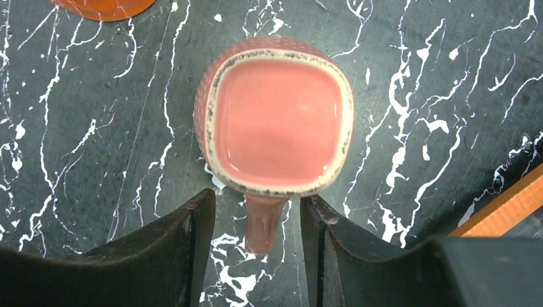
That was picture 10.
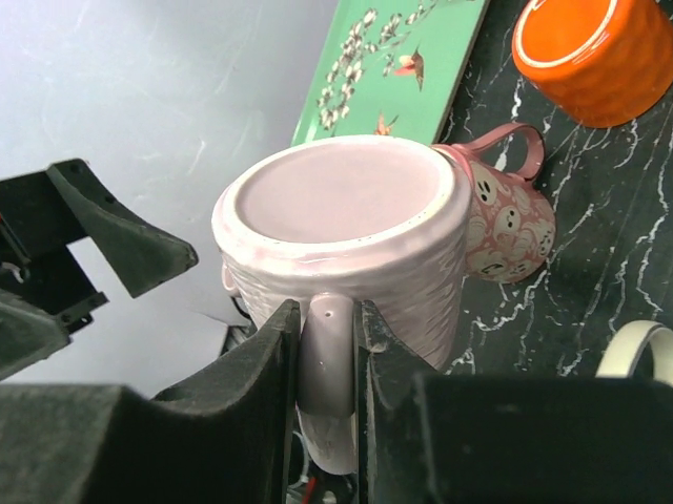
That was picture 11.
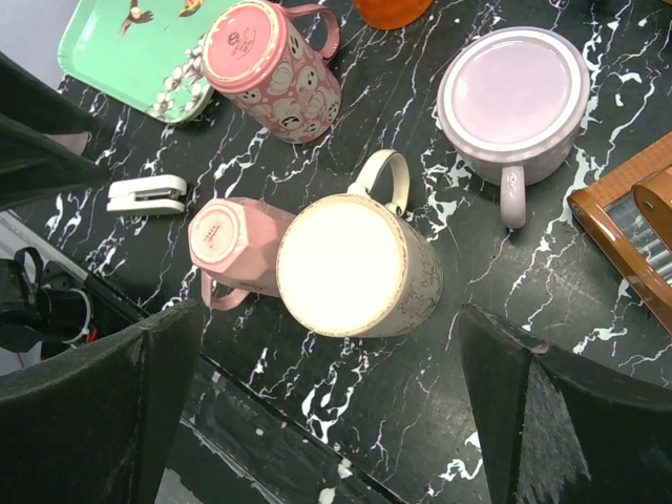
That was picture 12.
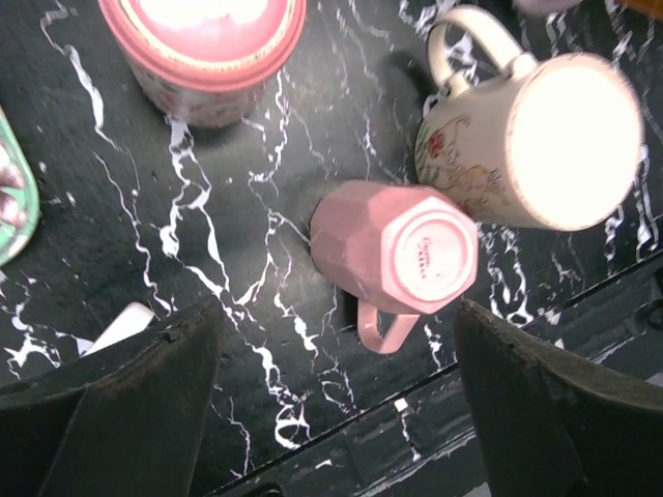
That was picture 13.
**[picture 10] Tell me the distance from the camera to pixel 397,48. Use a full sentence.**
The distance between the lens and pixel 397,48 is 202 mm.

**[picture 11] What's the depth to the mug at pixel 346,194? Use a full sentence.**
The camera depth at the mug at pixel 346,194 is 200 mm.

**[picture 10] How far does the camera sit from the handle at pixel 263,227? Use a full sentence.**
The handle at pixel 263,227 sits 135 mm from the camera.

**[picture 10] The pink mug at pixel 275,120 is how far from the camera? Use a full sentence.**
From where the picture was taken, the pink mug at pixel 275,120 is about 102 mm away.

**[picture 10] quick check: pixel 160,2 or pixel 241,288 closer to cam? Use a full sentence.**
When pixel 160,2 and pixel 241,288 are compared by distance to the camera, the closer is pixel 160,2.

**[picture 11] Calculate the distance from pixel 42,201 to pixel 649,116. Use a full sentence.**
A straight line from pixel 42,201 to pixel 649,116 would be 417 mm long.

